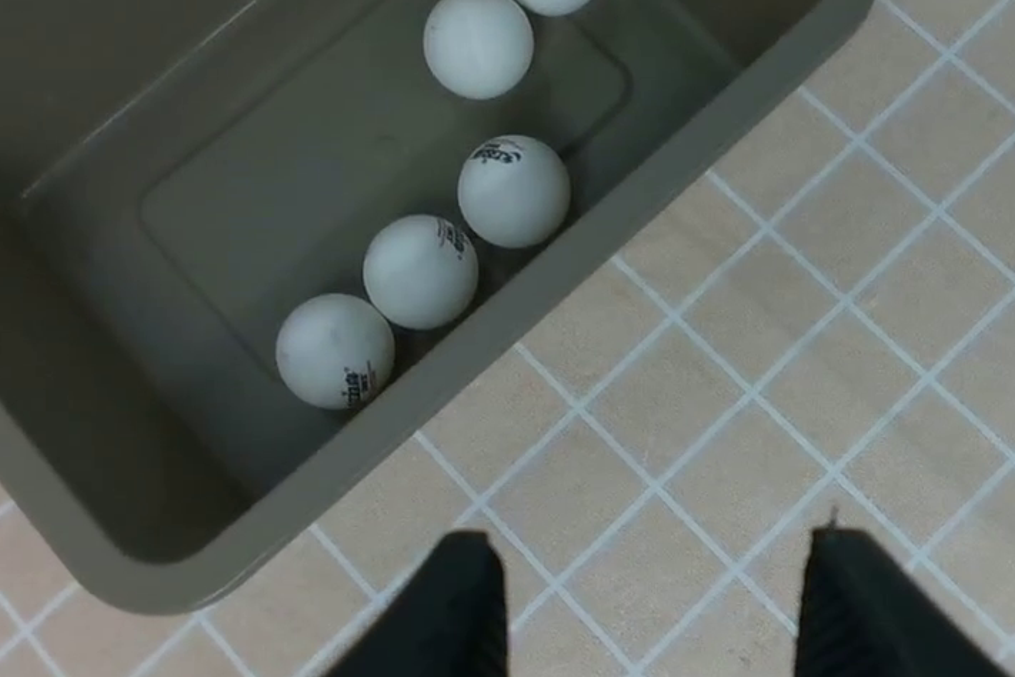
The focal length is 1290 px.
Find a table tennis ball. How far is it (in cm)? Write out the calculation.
Pixel: (480, 33)
Edge pixels: (424, 43), (533, 43)
Size in the image = 533 - 424 = 109 px
Actual size ≈ 3.9 cm
Distance from the camera = focal length * actual size / size in the image = 1290 * 3.9 / 109 = 46.2 cm
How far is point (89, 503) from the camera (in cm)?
37.4
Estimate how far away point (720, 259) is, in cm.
47.2
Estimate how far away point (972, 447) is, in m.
0.447
